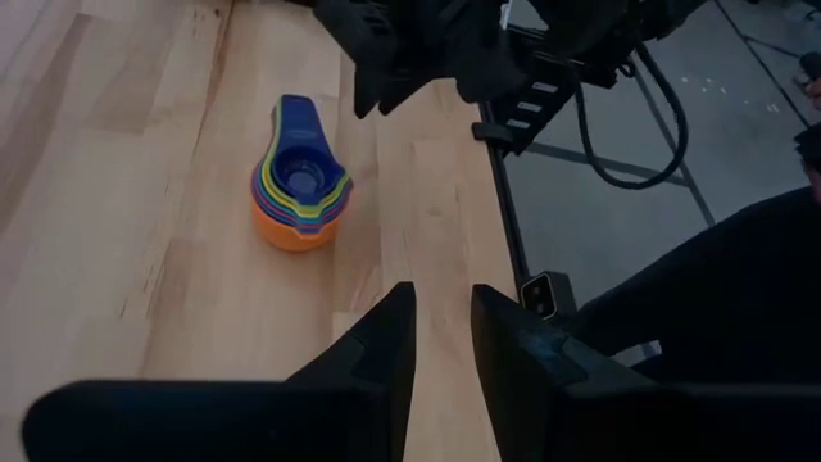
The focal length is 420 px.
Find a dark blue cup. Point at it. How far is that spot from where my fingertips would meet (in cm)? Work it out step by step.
Where the fingertips would meet: at (452, 307), depth ≈ 11.0 cm
Dark blue cup: at (305, 167), depth ≈ 35.5 cm
Ahead = object depth − fingertip depth = 35.5 − 11.0 = 24.5 cm
Right of the fingertips ≈ -10.2 cm
Down from the fingertips ≈ -7.7 cm
Straight-line distance = √(ahead² + right² + down²) = √(24.5² + (-10.2)² + (-7.7)²) = 27.6 cm
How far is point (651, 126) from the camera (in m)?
2.368
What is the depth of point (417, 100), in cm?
54.8
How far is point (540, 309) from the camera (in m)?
0.405
